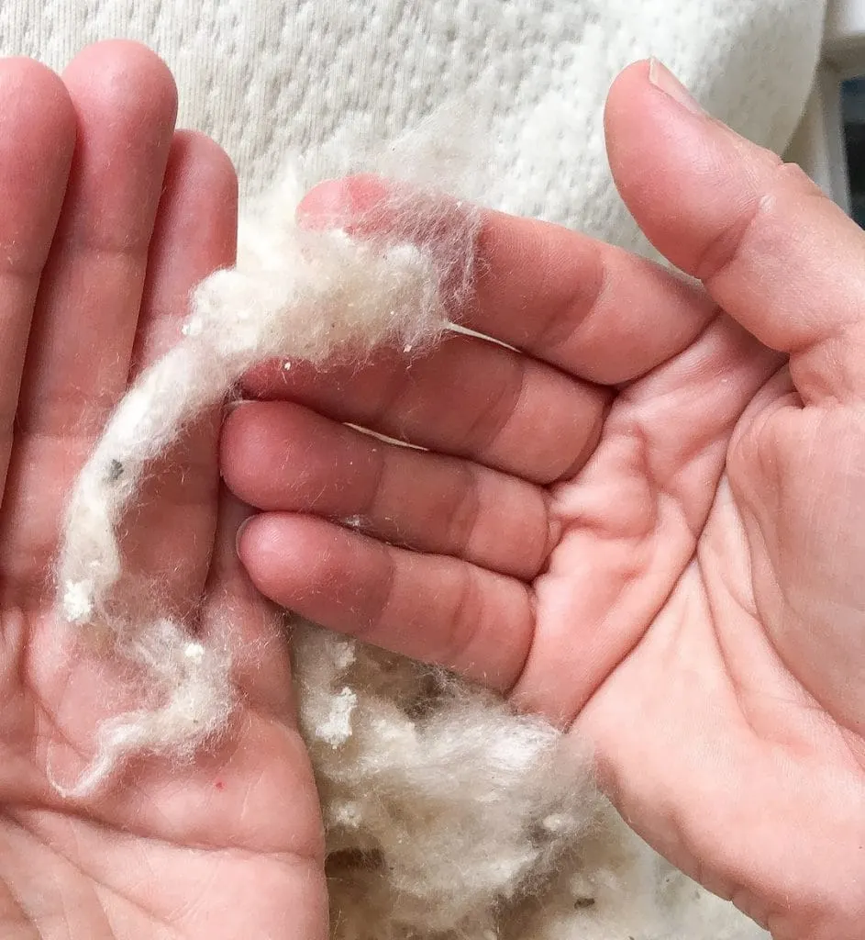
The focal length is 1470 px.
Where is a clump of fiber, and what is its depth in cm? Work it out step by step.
Pixel: (194, 377)
Edge pixels: (67, 790), (447, 156)
Size in the image = √((447 − 67)² + (790 − 156)²) = 739 px
Physical size ≈ 11.3 cm
Depth = focal length × physical size / size in the image = 1470 × 11.3 / 739 = 22.5 cm
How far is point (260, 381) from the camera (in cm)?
23.2
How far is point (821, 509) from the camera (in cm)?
22.9
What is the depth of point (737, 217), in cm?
22.9
